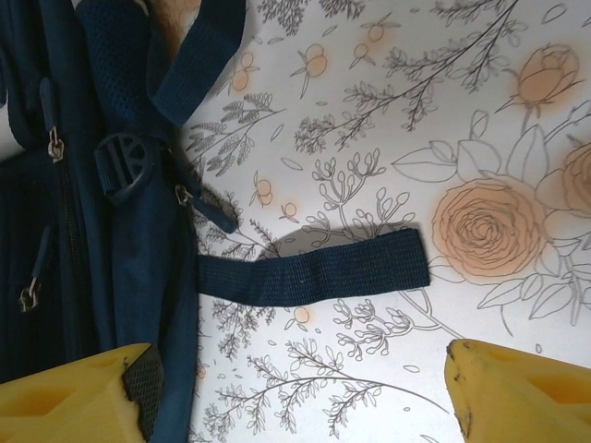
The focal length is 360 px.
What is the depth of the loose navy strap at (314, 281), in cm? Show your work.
Physical size: about 2.6 cm
Opposite edges: (310, 251), (317, 302)
Size in the image = sqrt((317 - 310)^2 + (302 - 251)^2) = 51 px
Distance = focal length * physical size / size in the image = 360 * 2.6 / 51 = 18.4 cm
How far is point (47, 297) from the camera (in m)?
0.186
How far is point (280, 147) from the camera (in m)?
0.185
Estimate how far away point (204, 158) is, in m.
0.215
